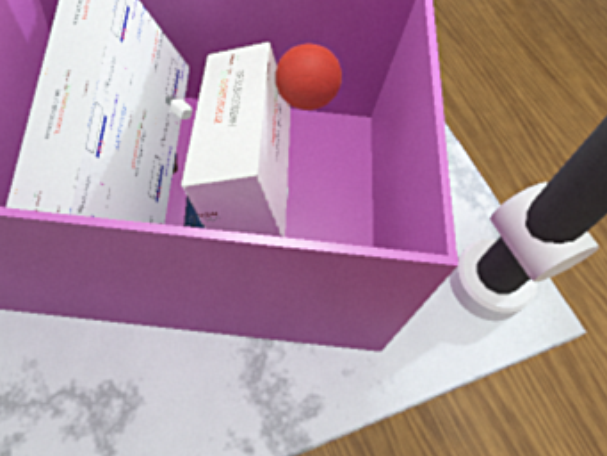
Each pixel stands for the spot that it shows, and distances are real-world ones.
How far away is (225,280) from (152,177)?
0.460 ft

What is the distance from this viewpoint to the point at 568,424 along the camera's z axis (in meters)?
1.385

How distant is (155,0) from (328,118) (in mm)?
259

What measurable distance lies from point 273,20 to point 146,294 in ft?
1.020

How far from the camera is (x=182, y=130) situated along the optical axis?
2.342 ft

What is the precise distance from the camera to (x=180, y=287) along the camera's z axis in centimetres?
50.5

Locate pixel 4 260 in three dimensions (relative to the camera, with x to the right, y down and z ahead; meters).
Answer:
(-0.245, 0.028, 0.476)

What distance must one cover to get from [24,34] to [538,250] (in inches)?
20.69

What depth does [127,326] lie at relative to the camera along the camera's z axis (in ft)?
1.977

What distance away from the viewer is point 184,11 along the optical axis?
0.610 m

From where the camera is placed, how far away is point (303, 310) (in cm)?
53.7

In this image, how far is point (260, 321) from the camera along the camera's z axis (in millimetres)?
570

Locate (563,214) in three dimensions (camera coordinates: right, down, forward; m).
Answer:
(0.202, -0.011, 0.495)

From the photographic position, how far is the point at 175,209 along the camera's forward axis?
665 mm

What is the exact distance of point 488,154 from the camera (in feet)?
5.538

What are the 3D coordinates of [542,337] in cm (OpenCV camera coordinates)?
(24.4, 11.1, 66.2)
